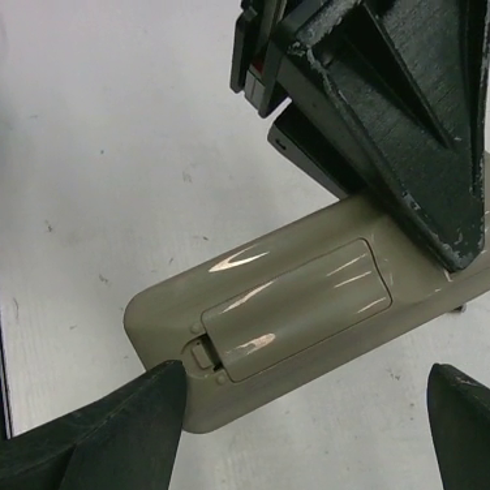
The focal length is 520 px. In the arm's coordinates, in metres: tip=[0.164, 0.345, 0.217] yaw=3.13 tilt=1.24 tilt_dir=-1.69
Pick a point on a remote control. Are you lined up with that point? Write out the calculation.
Remote control: pixel (318, 314)
Spot straight below the gripper: (294, 384)
Gap right in the picture ≈ 0.004 m
Gap up in the picture ≈ 0.018 m
Picture right, in the arm's axes = (cos(yaw), sin(yaw)) = (cos(3.13), sin(3.13)) = (-1.000, 0.012)
Picture up, in the arm's axes = (-sin(yaw), cos(yaw)) = (-0.012, -1.000)
Move = gap right × picture right + gap up × picture up = 0.004 × (-1.000, 0.012) + 0.018 × (-0.012, -1.000) = (-0.004, -0.018) m
Target = tip + move = (0.164, 0.345) + (-0.004, -0.018) = (0.160, 0.327) m
Distance to move = √((-0.004)² + (-0.018)²) = 0.018 m
Lined up (within 0.02 m)? 0.018 < 0.02, so yes
